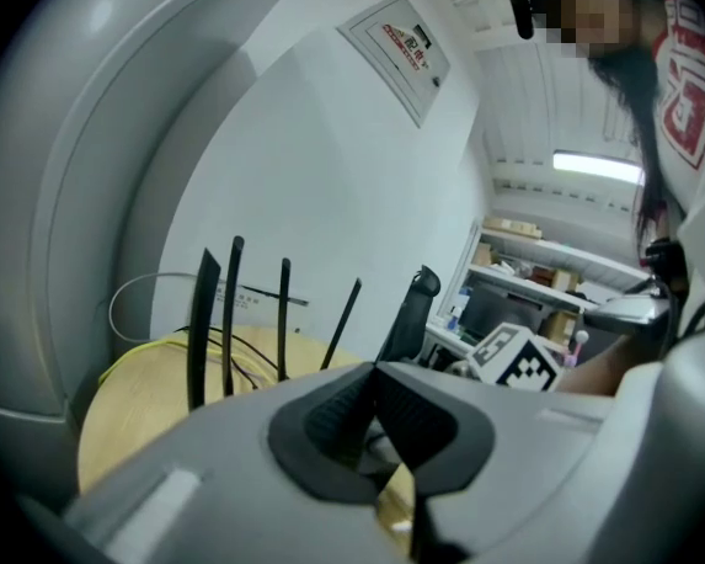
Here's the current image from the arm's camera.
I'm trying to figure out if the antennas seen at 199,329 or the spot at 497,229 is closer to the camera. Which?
the antennas seen at 199,329

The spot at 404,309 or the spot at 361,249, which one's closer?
the spot at 361,249

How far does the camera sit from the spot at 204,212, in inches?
about 13.0 inches

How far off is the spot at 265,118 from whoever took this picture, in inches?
about 12.6 inches

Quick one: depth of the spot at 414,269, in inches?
about 33.6 inches

